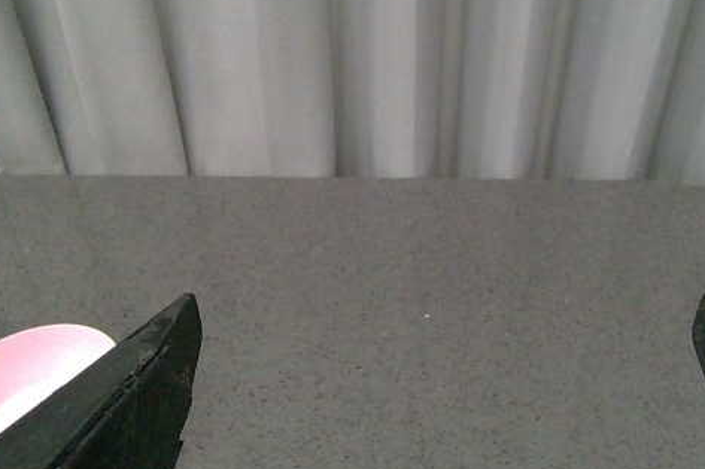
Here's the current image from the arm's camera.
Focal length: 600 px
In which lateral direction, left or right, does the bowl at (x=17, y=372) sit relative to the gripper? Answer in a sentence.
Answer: With the gripper as reference, the bowl at (x=17, y=372) sits to the left.
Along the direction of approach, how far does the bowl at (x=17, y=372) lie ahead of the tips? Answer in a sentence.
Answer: To be level with the bowl at (x=17, y=372), the gripper must still advance 216 mm.
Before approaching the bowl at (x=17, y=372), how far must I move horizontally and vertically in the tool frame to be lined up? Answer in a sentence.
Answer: The alignment correction needed for the bowl at (x=17, y=372) in gripper coordinates is 273 mm left and 263 mm down.
